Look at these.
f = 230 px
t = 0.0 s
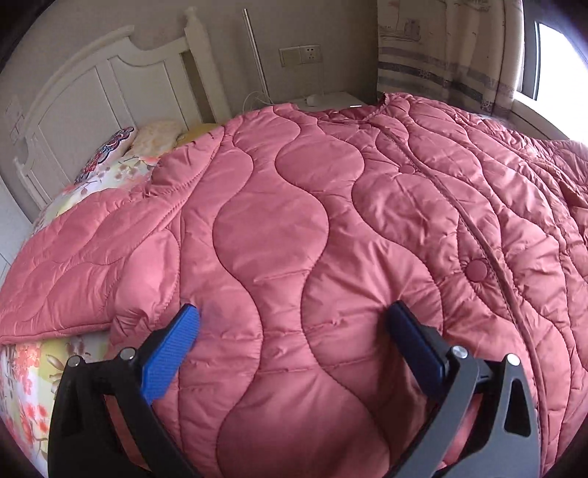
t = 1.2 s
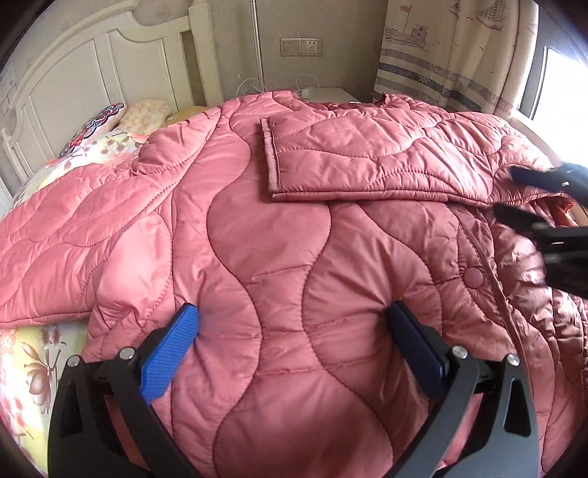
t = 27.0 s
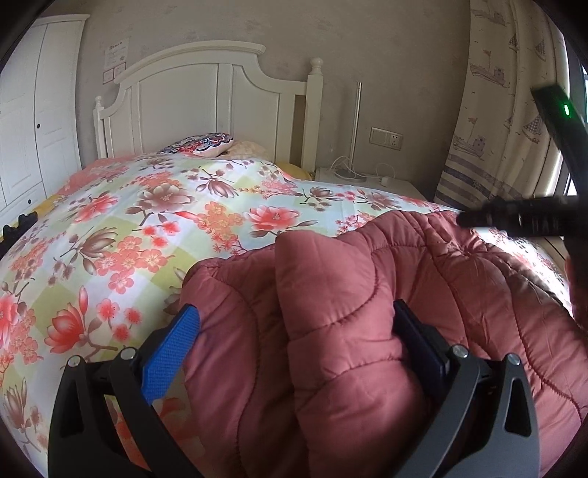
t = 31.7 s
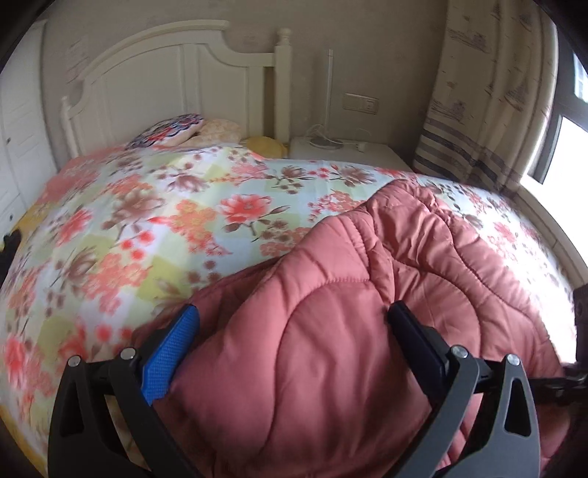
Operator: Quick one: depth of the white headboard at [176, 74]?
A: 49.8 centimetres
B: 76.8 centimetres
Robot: B
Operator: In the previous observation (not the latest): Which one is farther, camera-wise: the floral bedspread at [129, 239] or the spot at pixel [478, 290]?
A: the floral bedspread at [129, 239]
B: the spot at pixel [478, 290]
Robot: A
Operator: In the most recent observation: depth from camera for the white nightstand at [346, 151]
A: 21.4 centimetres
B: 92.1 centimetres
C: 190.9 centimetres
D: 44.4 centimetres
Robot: B
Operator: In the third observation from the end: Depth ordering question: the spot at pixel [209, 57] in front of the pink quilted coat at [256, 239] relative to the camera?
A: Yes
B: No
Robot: B
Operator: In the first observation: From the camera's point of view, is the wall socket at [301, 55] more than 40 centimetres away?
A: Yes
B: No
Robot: A
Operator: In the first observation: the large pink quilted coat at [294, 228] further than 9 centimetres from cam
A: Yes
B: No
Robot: A
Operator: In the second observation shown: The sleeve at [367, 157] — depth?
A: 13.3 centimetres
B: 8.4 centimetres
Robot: A
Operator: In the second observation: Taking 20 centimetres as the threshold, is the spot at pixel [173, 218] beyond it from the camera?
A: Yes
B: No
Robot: B
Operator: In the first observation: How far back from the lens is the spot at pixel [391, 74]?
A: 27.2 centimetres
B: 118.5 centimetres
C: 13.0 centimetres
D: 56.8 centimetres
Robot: D
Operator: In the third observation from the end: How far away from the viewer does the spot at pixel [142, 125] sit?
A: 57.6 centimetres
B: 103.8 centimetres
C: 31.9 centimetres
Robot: A
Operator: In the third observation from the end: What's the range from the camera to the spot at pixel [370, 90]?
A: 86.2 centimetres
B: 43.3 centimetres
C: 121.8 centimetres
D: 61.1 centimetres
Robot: A
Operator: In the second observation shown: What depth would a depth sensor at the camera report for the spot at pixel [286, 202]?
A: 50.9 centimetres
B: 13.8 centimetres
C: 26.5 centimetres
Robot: B
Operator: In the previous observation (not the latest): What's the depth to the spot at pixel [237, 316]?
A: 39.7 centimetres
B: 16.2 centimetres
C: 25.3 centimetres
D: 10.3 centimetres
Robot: D
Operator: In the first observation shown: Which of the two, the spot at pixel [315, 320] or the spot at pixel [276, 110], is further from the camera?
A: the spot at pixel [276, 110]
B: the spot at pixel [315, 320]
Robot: A
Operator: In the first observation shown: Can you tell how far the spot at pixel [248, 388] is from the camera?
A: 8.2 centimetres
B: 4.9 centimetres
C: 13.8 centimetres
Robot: A
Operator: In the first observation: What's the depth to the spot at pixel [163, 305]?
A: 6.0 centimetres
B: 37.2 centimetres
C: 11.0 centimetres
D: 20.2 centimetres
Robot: C
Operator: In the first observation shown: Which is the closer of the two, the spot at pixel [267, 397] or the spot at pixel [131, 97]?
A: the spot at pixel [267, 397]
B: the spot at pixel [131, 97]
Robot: A
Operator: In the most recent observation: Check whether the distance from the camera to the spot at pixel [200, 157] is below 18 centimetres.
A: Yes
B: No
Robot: B
